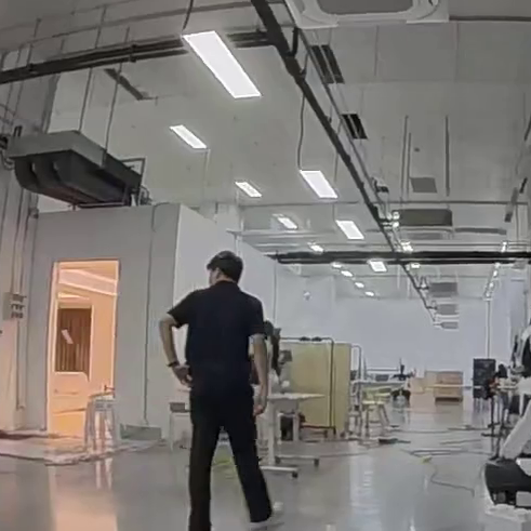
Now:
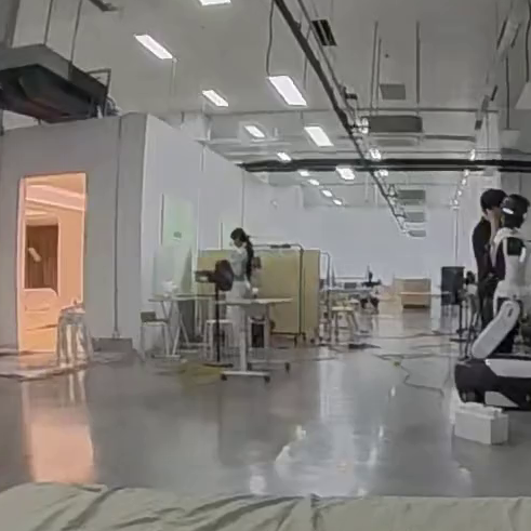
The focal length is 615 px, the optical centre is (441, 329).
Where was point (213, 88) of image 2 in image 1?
[246, 179]
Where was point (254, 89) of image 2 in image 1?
[286, 181]
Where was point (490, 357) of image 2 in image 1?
[521, 456]
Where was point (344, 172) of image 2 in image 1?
[376, 265]
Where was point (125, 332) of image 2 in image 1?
[154, 421]
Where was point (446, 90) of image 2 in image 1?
[475, 183]
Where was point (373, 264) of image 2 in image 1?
[405, 356]
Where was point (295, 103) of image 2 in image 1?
[326, 196]
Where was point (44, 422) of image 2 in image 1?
[70, 508]
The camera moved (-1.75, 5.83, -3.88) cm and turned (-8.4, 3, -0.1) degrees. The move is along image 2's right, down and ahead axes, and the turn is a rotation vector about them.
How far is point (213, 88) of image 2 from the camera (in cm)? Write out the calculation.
Same point in image 1: (246, 179)
Lens distortion: too large to triangulate
Depth by eye: about 763.0 cm
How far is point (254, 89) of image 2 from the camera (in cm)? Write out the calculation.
Same point in image 1: (286, 181)
Lens distortion: too large to triangulate
Depth by eye: about 776.9 cm
